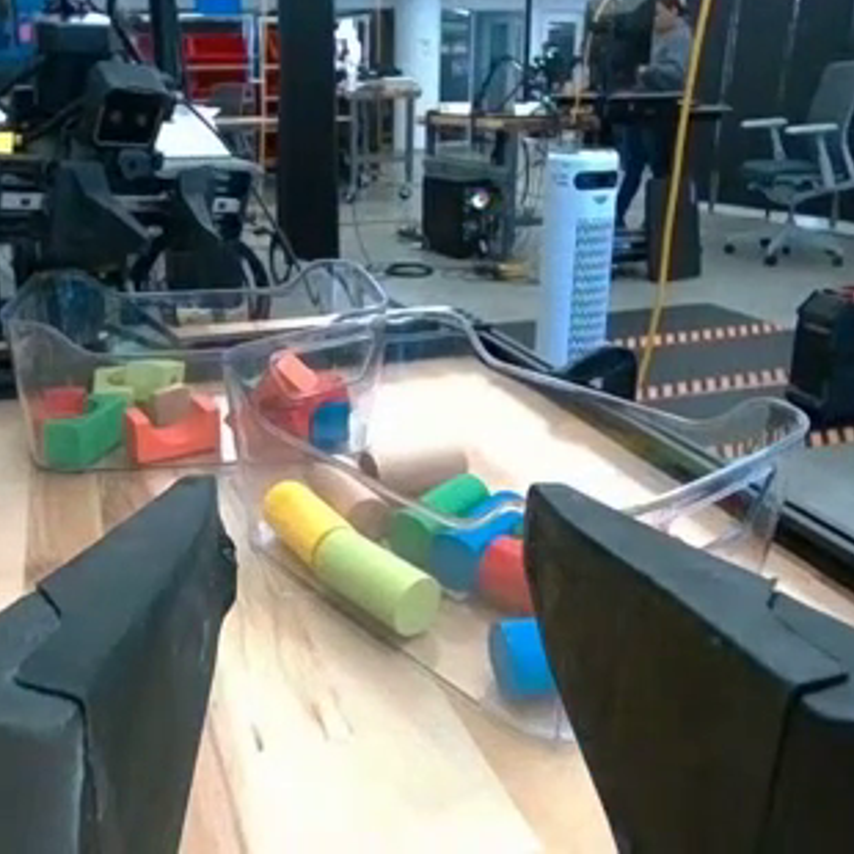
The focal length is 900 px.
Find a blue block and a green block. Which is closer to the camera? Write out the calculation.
Blue block: pixel (516, 643), depth ≈ 36.4 cm
Green block: pixel (81, 439), depth ≈ 58.0 cm
Compare the depths: 36.4 < 58.0
Closer to the camera: blue block
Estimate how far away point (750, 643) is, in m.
0.07
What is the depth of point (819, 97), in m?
4.97
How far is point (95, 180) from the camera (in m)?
0.56
